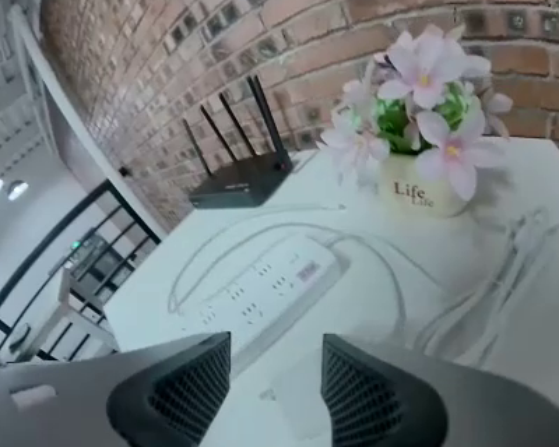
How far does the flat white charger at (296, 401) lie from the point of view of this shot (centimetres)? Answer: Around 14.2 cm.
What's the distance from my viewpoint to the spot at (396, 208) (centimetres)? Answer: Around 25.5 cm.
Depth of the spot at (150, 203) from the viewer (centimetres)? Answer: Around 166.2 cm.
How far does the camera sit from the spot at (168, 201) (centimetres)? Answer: Around 139.8 cm.
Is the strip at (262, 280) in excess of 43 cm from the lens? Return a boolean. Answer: False
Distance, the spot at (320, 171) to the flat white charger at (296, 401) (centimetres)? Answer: Around 39.5 cm.
